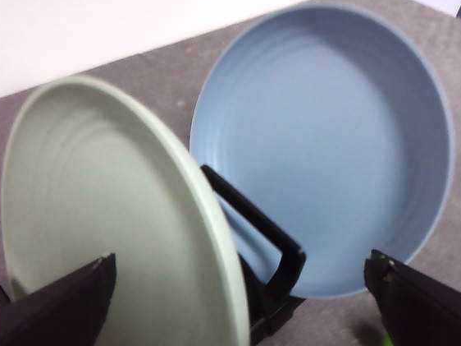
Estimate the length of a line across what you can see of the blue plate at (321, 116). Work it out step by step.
Real size ≈ 19.8 cm
Edge pixels: (251, 28), (414, 253)
Size in pixels = sqrt((414 - 251)^2 + (253 - 28)^2) = 278 px
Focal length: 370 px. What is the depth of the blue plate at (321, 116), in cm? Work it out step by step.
Distance = focal length * real size / size in pixels = 370 * 19.8 / 278 = 26.4 cm
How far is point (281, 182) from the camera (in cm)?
29.5
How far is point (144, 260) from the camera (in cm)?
18.8
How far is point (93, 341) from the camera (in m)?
0.082
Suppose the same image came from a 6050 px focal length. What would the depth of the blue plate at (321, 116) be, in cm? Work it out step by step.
Distance = focal length * real size / size in pixels = 6050 * 19.8 / 278 = 430.9 cm
